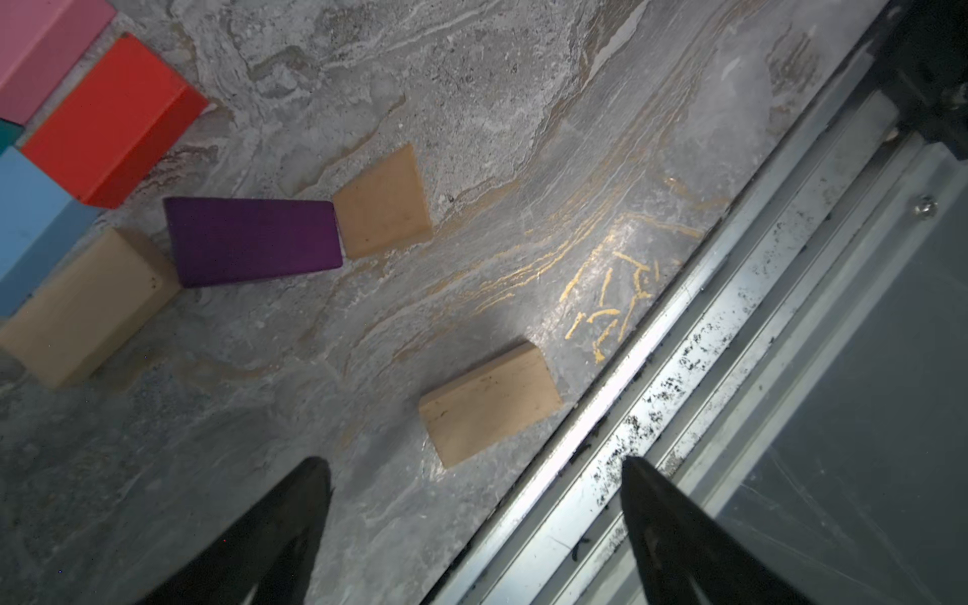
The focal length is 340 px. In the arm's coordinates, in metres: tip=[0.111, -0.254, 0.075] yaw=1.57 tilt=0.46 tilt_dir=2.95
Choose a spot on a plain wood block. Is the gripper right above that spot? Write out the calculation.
Plain wood block: pixel (490, 402)
Spot straight below the gripper: (465, 406)
Gap right in the image ≈ 0.011 m
Gap up in the image ≈ 0.002 m
Image right, in the arm's axes = (cos(yaw), sin(yaw)) = (cos(1.57), sin(1.57)) = (0.001, 1.000)
Image up, in the arm's axes = (-sin(yaw), cos(yaw)) = (-1.000, 0.001)
Move = gap right × image right + gap up × image up = 0.011 × (0.001, 1.000) + 0.002 × (-1.000, 0.001) = (-0.002, 0.011) m
Target = tip + move = (0.111, -0.254) + (-0.002, 0.011) = (0.109, -0.243) m
Length of the move = √((-0.002)² + 0.011²) = 0.011 m
Lined up (within 0.02 m)? 0.011 < 0.02, so yes
